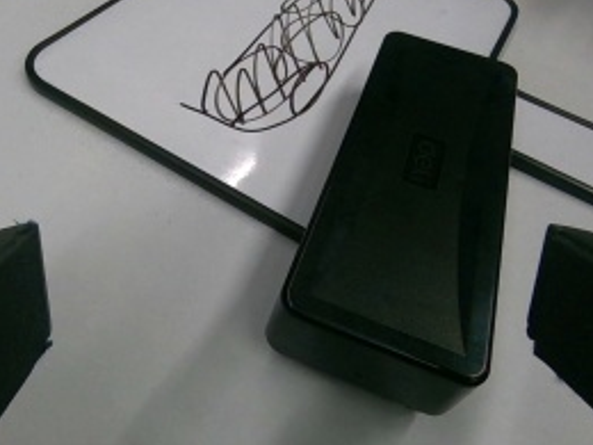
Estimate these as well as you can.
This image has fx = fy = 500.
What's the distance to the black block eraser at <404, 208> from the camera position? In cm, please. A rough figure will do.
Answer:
~14cm
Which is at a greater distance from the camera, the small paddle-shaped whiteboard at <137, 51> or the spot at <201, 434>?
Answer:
the small paddle-shaped whiteboard at <137, 51>
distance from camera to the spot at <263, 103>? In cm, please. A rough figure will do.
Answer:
~19cm
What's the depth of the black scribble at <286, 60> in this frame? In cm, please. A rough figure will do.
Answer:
~21cm
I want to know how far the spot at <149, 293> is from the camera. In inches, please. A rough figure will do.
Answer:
~6in
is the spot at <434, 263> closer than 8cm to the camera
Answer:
nope
